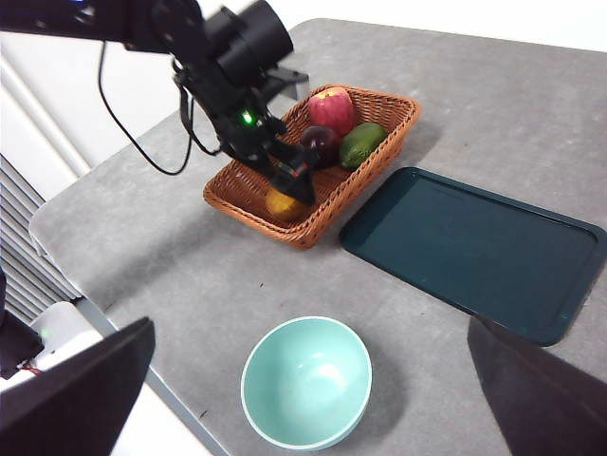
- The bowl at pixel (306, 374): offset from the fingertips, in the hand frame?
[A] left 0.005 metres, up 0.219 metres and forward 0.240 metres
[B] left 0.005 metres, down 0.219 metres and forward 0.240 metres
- B
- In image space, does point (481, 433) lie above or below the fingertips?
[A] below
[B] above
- A
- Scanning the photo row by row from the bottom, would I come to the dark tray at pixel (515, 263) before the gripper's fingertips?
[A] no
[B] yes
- A
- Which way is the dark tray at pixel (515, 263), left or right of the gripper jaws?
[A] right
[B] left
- A
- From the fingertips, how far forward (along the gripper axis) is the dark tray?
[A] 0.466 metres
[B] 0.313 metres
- B
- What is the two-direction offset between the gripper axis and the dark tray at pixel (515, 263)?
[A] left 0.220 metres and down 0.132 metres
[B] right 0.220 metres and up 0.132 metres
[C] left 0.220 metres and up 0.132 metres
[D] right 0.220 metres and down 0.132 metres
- D
